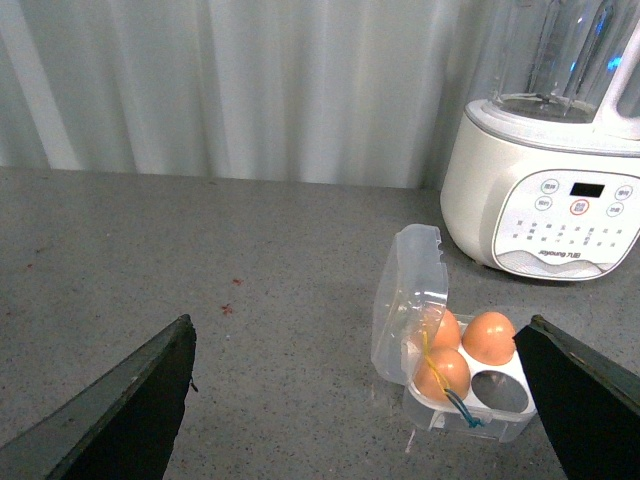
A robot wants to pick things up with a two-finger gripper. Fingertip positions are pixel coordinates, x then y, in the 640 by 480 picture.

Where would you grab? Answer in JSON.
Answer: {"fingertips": [[374, 257], [452, 280]]}

